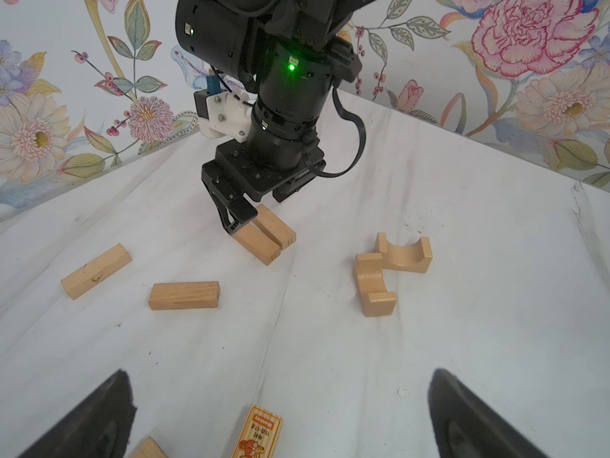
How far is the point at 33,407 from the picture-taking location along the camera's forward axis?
26.9 centimetres

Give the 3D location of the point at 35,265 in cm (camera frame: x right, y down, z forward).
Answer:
(-35.3, 4.5, 37.1)

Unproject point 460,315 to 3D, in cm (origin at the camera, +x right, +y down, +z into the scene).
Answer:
(16.6, 8.7, 34.7)

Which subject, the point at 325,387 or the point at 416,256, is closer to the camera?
the point at 325,387

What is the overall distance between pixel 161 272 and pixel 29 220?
245 millimetres

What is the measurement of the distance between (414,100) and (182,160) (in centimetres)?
52.5

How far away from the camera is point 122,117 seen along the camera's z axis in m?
0.526

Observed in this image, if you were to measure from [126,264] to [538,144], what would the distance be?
28.08 inches

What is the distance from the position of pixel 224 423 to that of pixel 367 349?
0.489 ft

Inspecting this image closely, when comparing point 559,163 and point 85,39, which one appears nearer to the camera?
point 85,39

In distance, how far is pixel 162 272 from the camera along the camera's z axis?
1.219 feet

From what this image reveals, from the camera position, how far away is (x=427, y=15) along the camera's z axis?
23.71 inches

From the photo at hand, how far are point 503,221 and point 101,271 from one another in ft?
1.745

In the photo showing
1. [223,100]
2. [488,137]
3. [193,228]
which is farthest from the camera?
[488,137]

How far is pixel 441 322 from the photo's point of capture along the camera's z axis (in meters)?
0.341

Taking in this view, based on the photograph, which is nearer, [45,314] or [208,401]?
[208,401]

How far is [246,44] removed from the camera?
22.0 centimetres

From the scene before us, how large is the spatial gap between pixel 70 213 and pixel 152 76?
0.275 metres

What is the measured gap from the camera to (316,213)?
445 millimetres

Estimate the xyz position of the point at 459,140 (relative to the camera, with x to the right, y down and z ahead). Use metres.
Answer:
(0.280, -0.153, 0.576)

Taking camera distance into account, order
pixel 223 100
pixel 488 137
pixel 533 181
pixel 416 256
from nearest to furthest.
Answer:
pixel 223 100
pixel 416 256
pixel 533 181
pixel 488 137

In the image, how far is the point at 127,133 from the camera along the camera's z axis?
0.545 meters

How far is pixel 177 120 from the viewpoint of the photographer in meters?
0.607
